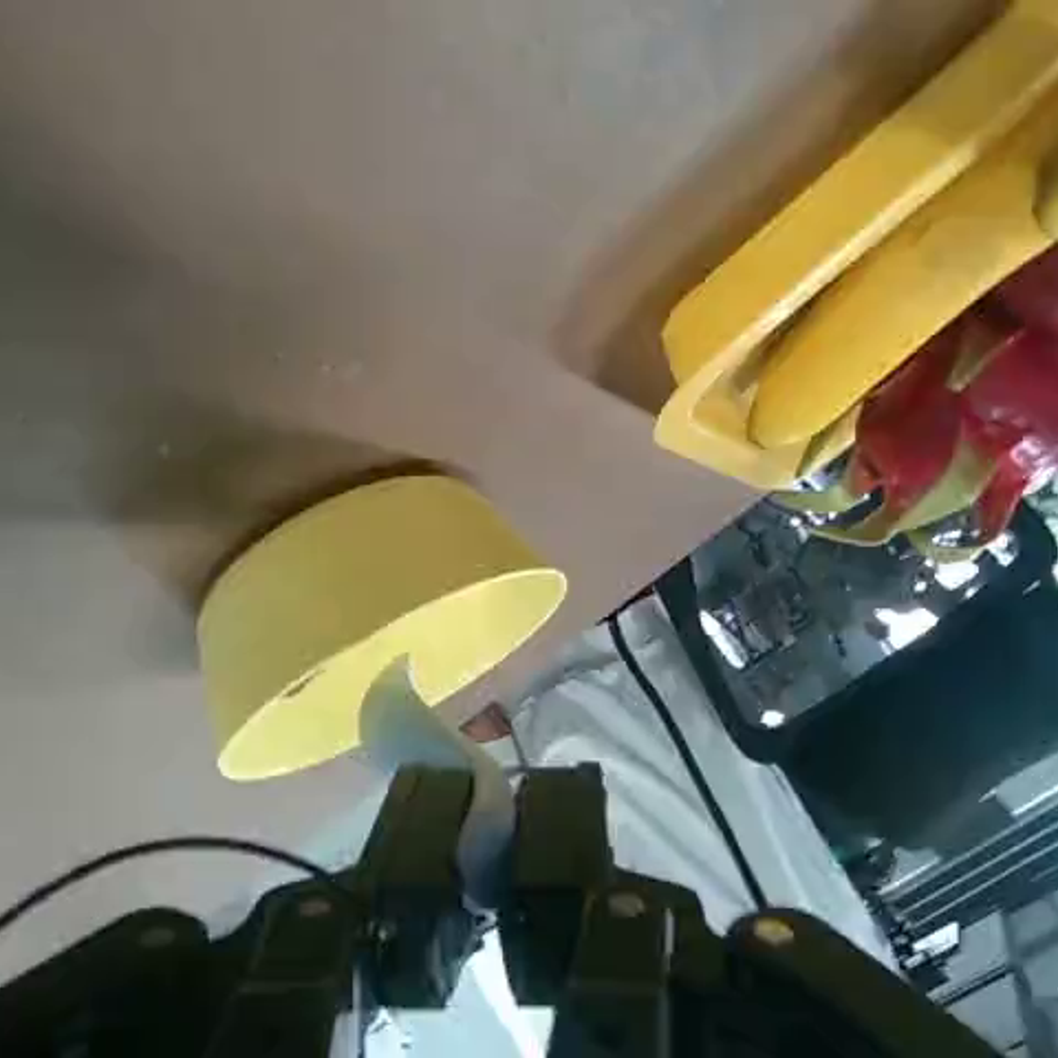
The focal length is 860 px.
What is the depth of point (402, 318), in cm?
19.4
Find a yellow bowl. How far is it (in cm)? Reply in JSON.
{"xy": [366, 627], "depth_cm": 21.1}
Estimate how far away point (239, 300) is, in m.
0.159
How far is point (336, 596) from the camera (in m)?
0.218
